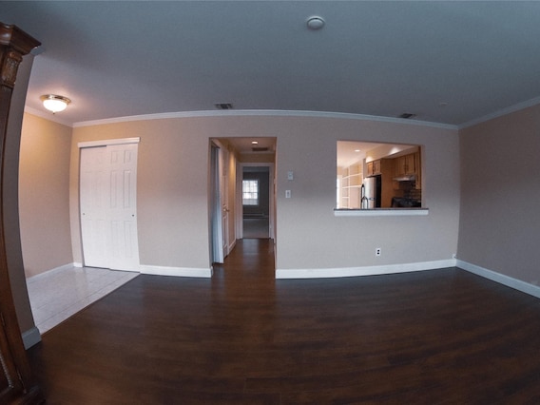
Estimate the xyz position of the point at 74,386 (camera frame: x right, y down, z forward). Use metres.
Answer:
(-1.23, 1.16, 1.29)

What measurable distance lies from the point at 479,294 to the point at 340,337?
6.90 feet

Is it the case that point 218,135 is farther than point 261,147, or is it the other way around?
point 261,147

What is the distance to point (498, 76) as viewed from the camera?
2218 mm

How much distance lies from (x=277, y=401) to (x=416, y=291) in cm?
235

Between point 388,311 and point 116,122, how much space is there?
4.31 metres

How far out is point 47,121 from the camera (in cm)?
296

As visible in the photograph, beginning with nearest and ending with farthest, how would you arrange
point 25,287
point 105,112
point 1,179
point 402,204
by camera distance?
point 1,179 → point 25,287 → point 105,112 → point 402,204

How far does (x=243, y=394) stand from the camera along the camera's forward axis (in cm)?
130

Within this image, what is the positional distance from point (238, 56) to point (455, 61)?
73.2 inches

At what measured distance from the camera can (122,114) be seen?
9.78 ft

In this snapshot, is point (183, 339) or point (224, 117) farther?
point (224, 117)

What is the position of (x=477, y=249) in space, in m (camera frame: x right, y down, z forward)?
(3.08, 0.70, 3.41)

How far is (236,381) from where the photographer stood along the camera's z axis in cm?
138

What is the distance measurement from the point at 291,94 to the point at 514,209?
10.7 feet

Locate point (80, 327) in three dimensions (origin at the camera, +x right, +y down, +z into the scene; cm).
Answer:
(-173, 113, 186)

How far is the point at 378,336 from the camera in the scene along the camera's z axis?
74.6 inches

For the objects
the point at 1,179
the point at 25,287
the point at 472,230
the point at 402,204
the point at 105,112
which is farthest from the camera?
the point at 402,204

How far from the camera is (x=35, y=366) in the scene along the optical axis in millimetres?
1429

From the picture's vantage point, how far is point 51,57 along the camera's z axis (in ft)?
5.61

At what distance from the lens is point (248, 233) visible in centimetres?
679

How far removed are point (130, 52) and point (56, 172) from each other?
268 cm
